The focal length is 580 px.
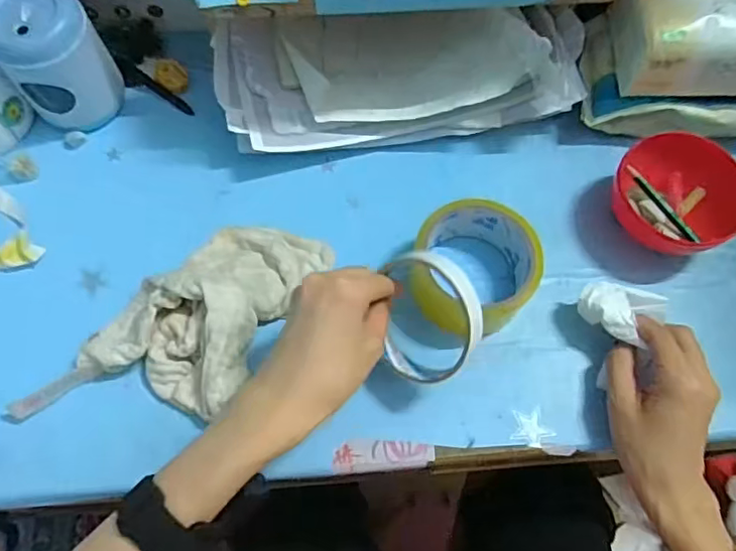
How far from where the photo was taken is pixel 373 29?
0.475 metres

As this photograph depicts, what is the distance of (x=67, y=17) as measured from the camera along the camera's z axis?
42.5cm

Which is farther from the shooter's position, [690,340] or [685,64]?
[685,64]

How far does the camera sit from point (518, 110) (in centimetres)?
49.7

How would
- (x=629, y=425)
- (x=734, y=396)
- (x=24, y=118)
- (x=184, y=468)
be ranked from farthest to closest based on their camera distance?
1. (x=734, y=396)
2. (x=24, y=118)
3. (x=629, y=425)
4. (x=184, y=468)

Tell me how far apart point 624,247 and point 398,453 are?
0.248 metres

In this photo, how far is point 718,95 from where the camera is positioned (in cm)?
47.3

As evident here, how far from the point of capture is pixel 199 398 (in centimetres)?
39.6

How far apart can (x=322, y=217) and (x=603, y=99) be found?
25.6 cm

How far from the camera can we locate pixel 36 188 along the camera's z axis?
477 millimetres

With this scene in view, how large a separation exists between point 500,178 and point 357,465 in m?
0.266

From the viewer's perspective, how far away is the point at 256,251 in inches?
17.55

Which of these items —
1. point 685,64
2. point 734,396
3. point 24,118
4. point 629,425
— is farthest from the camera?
point 734,396

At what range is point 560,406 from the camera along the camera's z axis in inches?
16.52

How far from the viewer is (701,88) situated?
1.520 feet

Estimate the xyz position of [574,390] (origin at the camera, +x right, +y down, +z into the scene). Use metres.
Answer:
(0.152, 0.085, 0.424)

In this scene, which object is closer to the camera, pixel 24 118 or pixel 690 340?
pixel 690 340

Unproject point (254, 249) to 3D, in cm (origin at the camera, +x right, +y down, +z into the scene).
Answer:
(-8.7, -2.0, 44.6)

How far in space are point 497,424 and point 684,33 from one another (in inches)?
12.62

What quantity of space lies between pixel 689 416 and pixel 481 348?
14.3 centimetres

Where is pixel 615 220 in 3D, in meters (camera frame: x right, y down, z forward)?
(0.204, -0.046, 0.474)

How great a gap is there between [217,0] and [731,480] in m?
1.151
